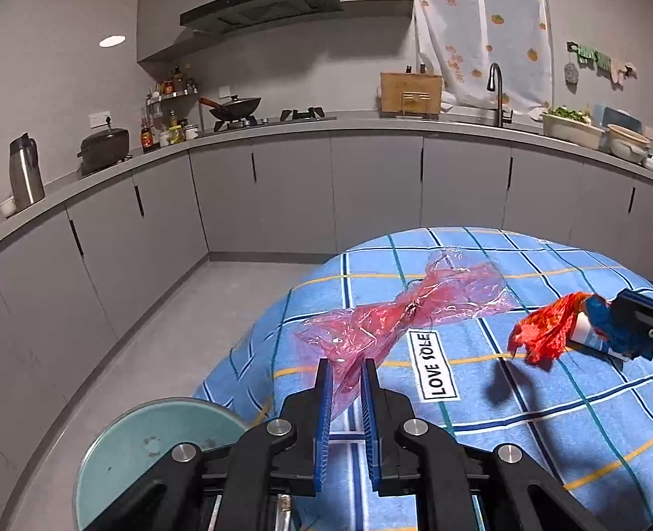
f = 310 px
Question: What's the 3D distance the surface at column 288, row 275 to the surface at column 315, row 41? (Unit: meters)
Answer: About 1.51 m.

Question: What's the 3D distance the surface at column 241, row 249 to the surface at column 126, row 189? (Unit: meters)
Answer: About 0.80 m.

Question: What's the 3D distance the surface at column 565, row 204 to the surface at column 538, row 173? (Unit: meters)
Answer: About 0.23 m.

Question: From the camera's point of view, is the surface at column 126, row 189 more than 2.3 m away? Write 1 for yes and 0 for no.
Answer: 0

Question: am i right that the surface at column 482, row 126 is further from camera than the surface at column 288, row 275
Write 1 for yes and 0 for no.
Answer: 0

Question: 0.73 m: is the surface at column 538, row 173 farther than that from the camera? Write 1 for yes and 0 for no.
Answer: 1

